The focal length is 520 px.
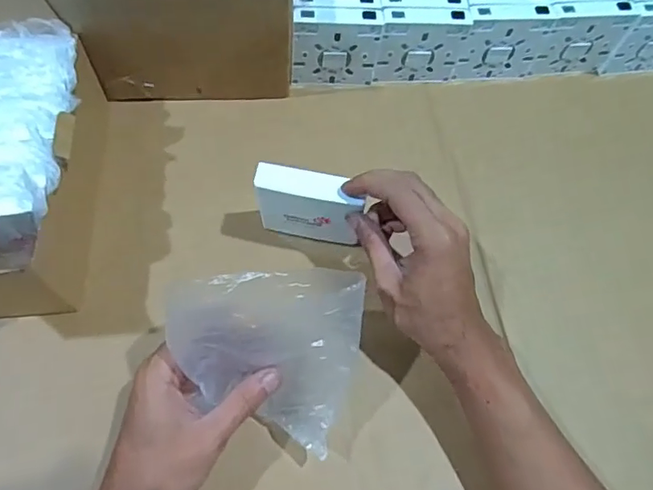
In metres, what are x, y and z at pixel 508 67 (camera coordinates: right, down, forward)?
(0.198, -0.193, 0.547)

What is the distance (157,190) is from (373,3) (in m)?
0.272

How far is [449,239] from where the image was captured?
13.90 inches

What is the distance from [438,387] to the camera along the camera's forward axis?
16.27 inches

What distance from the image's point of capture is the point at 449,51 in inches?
20.19

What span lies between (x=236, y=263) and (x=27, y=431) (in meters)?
0.197

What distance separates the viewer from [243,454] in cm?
39.5

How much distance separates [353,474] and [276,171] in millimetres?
229

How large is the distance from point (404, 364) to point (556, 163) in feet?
0.889

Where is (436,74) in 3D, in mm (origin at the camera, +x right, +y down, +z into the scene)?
(118, -184, 542)

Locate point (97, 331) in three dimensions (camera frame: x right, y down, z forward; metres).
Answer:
(-0.185, 0.068, 0.427)

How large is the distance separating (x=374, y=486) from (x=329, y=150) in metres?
0.293

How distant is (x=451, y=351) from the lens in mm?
362

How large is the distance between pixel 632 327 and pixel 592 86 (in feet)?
0.850

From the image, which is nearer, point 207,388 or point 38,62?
point 207,388

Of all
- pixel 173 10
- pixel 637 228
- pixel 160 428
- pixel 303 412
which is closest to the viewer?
pixel 160 428

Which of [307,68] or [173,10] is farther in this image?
[307,68]

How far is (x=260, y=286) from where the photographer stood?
13.18 inches

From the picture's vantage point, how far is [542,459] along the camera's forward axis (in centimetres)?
34.8

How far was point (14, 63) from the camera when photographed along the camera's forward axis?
396 millimetres

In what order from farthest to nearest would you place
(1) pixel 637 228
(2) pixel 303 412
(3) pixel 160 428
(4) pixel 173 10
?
1. (1) pixel 637 228
2. (4) pixel 173 10
3. (2) pixel 303 412
4. (3) pixel 160 428

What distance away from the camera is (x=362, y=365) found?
0.421m

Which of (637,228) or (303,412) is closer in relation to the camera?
(303,412)
